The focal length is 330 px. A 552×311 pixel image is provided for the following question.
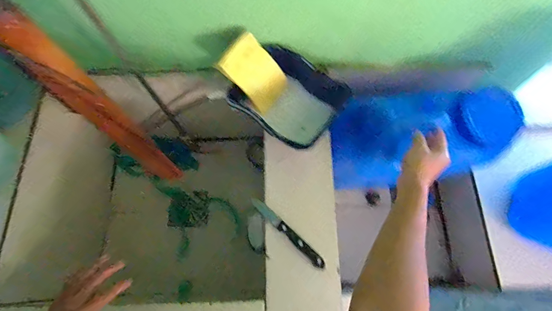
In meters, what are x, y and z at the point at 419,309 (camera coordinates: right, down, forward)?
(0.163, 0.175, 0.371)

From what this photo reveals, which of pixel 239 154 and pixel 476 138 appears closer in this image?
pixel 476 138

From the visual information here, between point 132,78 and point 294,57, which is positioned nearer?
point 294,57

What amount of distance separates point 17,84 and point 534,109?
1494mm

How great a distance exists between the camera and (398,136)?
81.9 centimetres

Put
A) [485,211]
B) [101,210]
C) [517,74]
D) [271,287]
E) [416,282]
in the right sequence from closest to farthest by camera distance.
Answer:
[416,282], [271,287], [517,74], [485,211], [101,210]

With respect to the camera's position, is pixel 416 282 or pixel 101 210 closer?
pixel 416 282

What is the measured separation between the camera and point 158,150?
973 mm

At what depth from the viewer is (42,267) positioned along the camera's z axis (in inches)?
32.89

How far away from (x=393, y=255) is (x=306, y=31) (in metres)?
0.552

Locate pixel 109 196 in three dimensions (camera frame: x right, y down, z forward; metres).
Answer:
(-0.480, 0.119, 0.940)

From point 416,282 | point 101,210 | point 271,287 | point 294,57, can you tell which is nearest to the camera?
point 416,282

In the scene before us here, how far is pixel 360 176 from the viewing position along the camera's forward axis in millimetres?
899

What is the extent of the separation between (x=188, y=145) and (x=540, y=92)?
3.957 feet

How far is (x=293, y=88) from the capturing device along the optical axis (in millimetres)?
668

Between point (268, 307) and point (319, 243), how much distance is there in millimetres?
141

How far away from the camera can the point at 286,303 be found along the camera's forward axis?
1.868 feet

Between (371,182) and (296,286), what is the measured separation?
0.426m

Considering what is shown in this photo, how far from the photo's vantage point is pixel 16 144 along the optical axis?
0.653 meters

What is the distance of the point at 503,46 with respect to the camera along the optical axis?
0.680m

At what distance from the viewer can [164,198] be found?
1.006 m

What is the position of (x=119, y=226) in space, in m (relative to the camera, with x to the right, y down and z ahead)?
(-0.457, 0.207, 0.952)

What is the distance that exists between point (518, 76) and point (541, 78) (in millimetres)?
515
